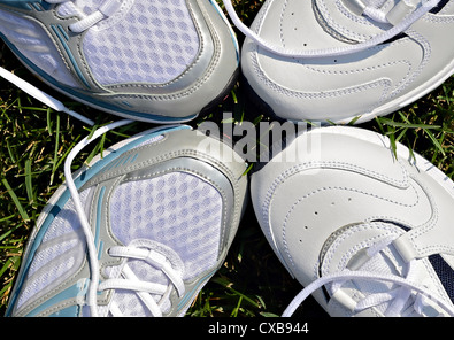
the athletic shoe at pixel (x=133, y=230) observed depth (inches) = 15.7
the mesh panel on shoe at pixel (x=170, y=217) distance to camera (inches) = 15.7
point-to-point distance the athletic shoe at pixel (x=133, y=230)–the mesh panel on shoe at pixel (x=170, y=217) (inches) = 0.9
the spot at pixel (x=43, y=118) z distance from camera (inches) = 16.9
